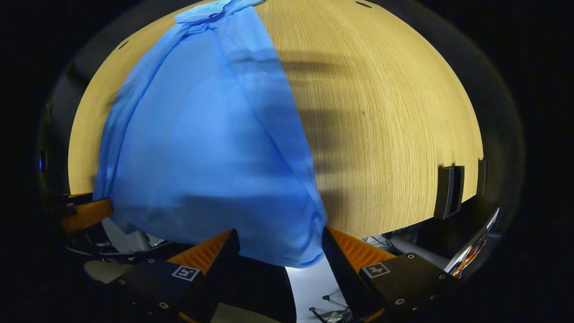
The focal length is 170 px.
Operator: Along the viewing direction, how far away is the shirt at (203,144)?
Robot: 14 cm
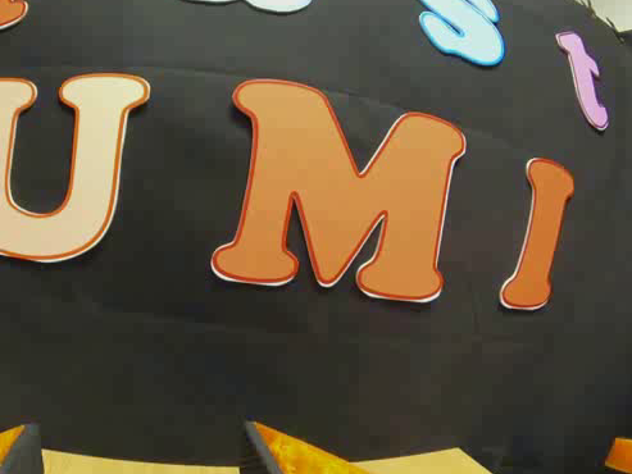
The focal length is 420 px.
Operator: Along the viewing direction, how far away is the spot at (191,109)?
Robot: 54 cm
